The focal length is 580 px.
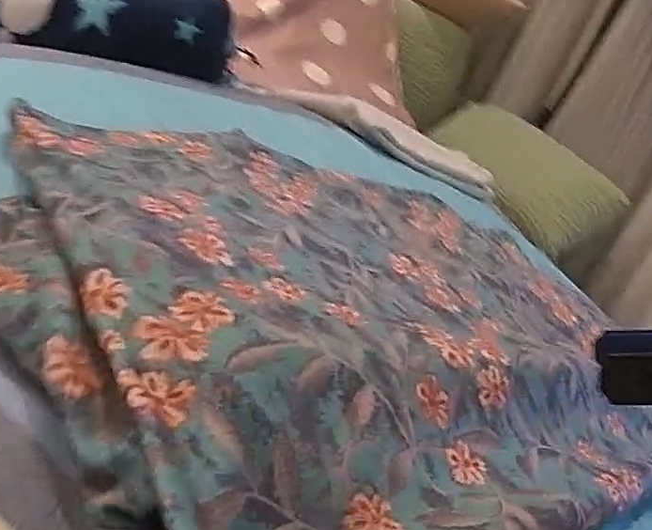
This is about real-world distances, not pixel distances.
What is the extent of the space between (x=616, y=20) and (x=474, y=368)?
65.02 inches

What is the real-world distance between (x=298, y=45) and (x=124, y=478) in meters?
1.245

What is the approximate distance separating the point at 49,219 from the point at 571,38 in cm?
179.2

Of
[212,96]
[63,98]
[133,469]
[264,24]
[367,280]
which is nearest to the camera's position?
[133,469]

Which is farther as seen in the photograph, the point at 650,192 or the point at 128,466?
the point at 650,192

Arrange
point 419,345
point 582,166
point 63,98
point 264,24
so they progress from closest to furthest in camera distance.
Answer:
point 419,345 → point 63,98 → point 264,24 → point 582,166

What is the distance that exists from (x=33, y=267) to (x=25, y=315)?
0.020 metres

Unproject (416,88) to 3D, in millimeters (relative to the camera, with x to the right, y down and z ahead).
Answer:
(264, -505, 1586)

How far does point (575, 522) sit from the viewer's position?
16.4cm

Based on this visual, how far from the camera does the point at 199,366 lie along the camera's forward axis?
5.24 inches

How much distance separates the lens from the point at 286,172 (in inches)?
14.44

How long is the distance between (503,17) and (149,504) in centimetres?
188.9

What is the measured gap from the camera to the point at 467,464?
0.536 feet

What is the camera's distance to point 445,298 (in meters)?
0.279

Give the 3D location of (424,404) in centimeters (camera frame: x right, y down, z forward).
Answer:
(3.1, 4.1, 17.2)

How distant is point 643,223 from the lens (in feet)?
4.557

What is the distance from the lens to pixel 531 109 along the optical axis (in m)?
1.691

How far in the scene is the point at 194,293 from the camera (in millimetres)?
161

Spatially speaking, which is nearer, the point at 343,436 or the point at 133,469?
the point at 133,469

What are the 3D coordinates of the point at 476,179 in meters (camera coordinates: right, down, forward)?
(0.189, -0.112, 0.708)

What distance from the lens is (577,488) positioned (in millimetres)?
181

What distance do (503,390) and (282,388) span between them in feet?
0.334

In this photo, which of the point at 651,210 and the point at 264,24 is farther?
the point at 651,210
